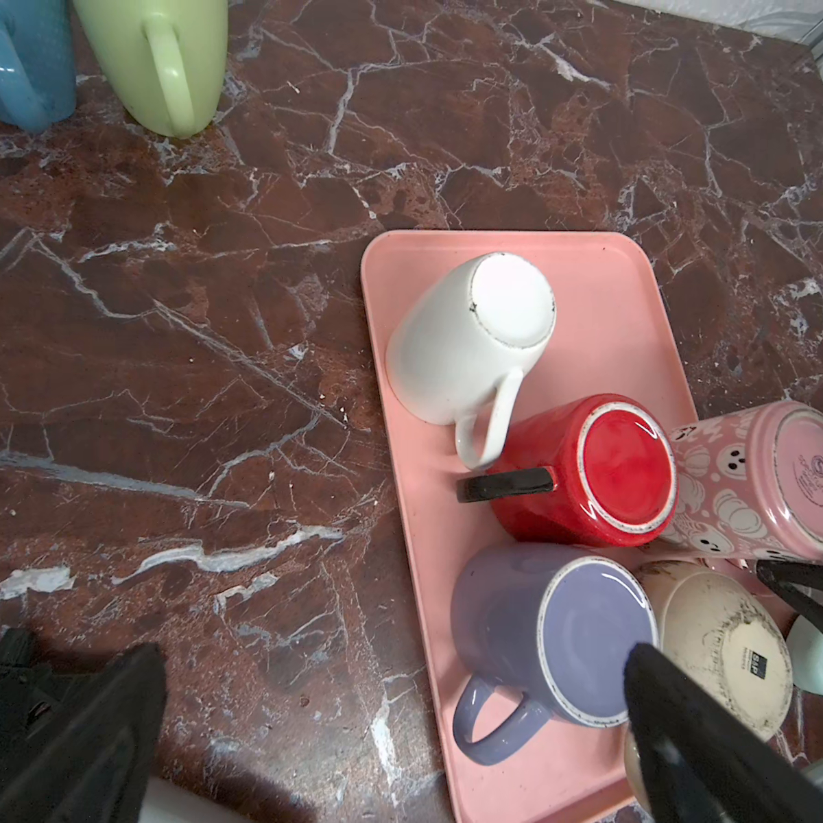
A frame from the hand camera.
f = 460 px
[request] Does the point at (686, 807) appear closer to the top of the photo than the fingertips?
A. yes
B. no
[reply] B.
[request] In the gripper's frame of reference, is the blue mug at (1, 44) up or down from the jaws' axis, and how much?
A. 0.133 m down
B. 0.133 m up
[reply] B.
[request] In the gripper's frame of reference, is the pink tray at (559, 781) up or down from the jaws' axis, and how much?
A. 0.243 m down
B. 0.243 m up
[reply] A.
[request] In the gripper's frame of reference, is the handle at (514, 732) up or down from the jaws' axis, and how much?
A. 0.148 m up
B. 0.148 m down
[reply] B.
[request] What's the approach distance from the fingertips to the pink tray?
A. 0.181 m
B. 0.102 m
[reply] B.
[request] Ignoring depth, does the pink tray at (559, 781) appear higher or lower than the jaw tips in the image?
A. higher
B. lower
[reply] B.
